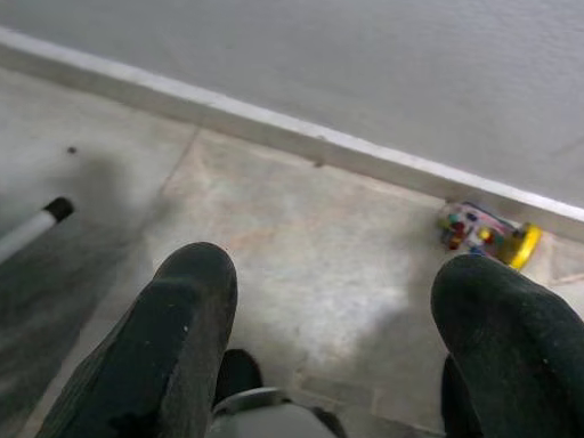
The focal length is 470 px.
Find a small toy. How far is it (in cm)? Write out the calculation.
Location: (470, 226)
Endpoints: (439, 219), (533, 250)
Size in the image = √((533 - 439)² + (250 - 219)²) = 99 px
Real size ≈ 13.3 cm
Depth = focal length · real size / size in the image = 470 · 13.3 / 99 = 63.1 cm
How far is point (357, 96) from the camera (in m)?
0.483
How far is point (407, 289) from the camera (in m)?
0.661
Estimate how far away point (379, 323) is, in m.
0.650
